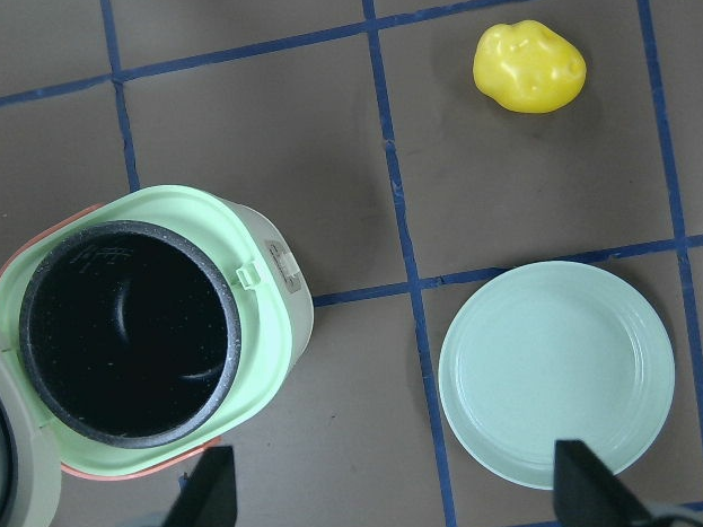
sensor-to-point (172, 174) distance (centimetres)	49.7
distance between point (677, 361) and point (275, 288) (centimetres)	38.0
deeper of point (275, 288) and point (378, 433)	point (378, 433)
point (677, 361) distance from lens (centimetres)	47.1
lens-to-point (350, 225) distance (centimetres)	48.8
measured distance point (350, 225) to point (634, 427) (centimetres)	31.6
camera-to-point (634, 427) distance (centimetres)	46.6
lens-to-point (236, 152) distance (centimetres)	49.2
